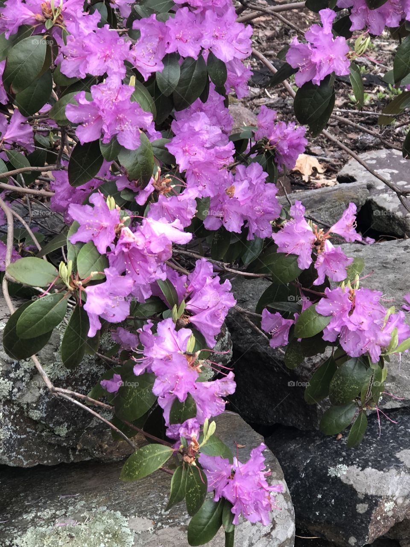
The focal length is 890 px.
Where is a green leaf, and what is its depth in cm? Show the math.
Pixel: (75, 338)
Opposite edges: (68, 368), (81, 306)
Span in pixels = sqrt((81 - 68)**2 + (368 - 306)**2) = 63 px
Physical span ~ 6.0 cm
Distance from the camera = focal length * physical span / span in pixels = 890 * 6.0 / 63 = 84.8 cm
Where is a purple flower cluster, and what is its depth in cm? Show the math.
Pixel: (242, 485)
Opposite edges: (200, 454), (271, 510)
Span in pixels = sqrt((271 - 200)**2 + (510 - 454)**2) = 90 px
Physical span ~ 9.0 cm
Distance from the camera = focal length * physical span / span in pixels = 890 * 9.0 / 90 = 89.0 cm
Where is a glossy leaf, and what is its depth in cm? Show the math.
Pixel: (144, 461)
Opposite edges: (119, 477), (169, 447)
Span in pixels = sqrt((169 - 119)**2 + (477 - 447)**2) = 58 px
Physical span ~ 5.5 cm
Distance from the camera = focal length * physical span / span in pixels = 890 * 5.5 / 58 = 84.4 cm
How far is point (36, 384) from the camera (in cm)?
107.0
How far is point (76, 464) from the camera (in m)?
1.182
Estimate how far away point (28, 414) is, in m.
1.078
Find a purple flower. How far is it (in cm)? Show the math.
Pixel: (109, 115)
Opposite edges: (66, 106), (150, 122)
Span in pixels = sqrt((150 - 66)**2 + (122 - 106)**2) = 86 px
Physical span ~ 8.3 cm
Distance from the camera = focal length * physical span / span in pixels = 890 * 8.3 / 86 = 85.9 cm
